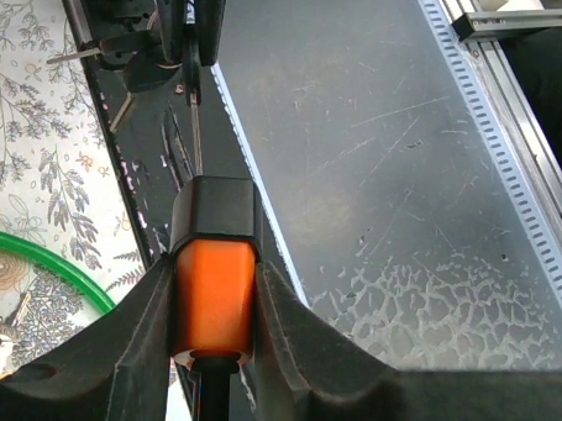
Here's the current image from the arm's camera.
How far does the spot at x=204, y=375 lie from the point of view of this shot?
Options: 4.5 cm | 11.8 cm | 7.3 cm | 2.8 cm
11.8 cm
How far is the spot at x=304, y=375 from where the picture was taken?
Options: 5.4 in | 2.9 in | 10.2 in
2.9 in
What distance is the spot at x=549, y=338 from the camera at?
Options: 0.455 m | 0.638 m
0.638 m
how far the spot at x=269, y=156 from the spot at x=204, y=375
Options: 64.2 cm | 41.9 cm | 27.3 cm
41.9 cm
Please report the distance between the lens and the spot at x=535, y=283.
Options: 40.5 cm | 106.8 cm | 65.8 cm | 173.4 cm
65.8 cm
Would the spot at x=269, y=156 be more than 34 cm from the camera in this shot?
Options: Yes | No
Yes
